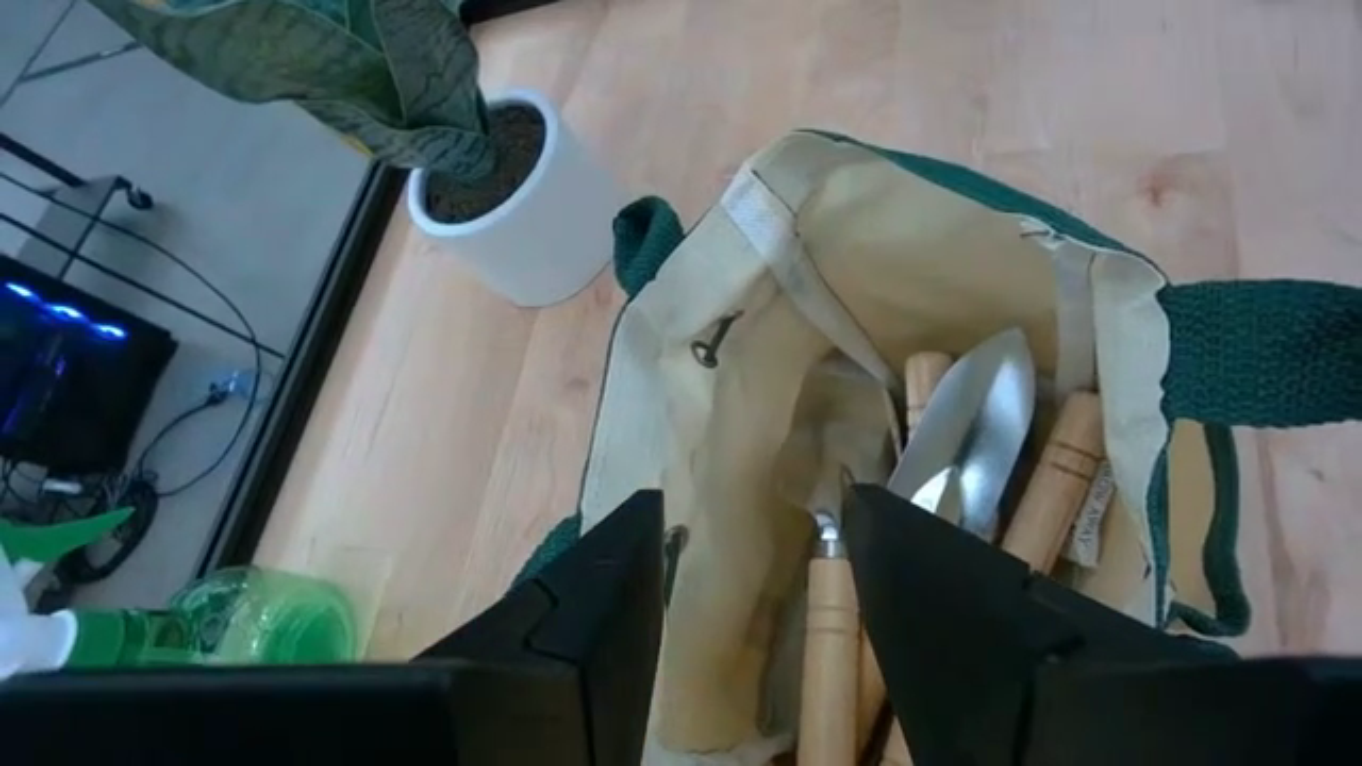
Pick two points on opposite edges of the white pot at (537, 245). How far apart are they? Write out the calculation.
True size ~ 8.5 cm
Edges: (464, 260), (586, 151)
Size in the image = sqrt((586 - 464)**2 + (260 - 151)**2) = 164 px
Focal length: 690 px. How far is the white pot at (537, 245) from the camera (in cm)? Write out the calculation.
Distance from the camera = focal length * true size / size in the image = 690 * 8.5 / 164 = 35.8 cm
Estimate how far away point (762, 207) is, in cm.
19.6
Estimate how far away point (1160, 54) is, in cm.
30.9
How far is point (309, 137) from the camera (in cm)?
230.3
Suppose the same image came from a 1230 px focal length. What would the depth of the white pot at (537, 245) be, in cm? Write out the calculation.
Distance from the camera = focal length * true size / size in the image = 1230 * 8.5 / 164 = 63.8 cm
